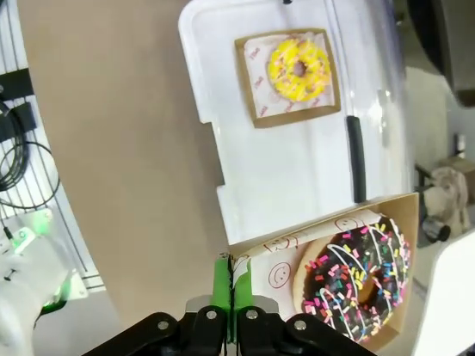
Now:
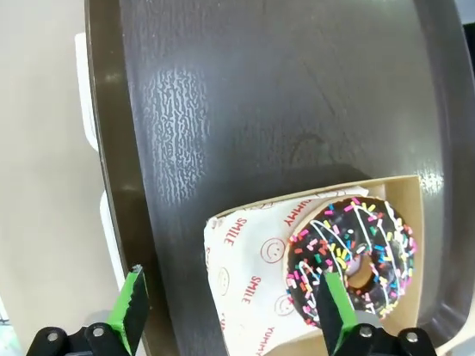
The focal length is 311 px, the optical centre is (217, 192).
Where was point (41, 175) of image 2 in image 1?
[109, 10]
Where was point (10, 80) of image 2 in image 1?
out of view
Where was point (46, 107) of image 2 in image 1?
out of view
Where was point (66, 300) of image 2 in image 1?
[130, 134]
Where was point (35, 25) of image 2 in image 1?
out of view
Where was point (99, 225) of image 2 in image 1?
[170, 49]
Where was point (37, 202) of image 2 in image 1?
[103, 35]
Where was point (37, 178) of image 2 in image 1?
[104, 13]
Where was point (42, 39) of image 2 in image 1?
out of view
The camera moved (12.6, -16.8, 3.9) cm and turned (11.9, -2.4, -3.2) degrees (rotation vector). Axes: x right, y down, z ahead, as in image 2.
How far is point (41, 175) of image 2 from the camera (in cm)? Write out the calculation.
Same point in image 1: (109, 10)
Lens distortion: too large to triangulate
Estimated depth ≈ 40.4 cm
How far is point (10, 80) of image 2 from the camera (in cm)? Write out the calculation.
Same point in image 1: out of view, so can't triangulate
Estimated depth ≈ 38.3 cm
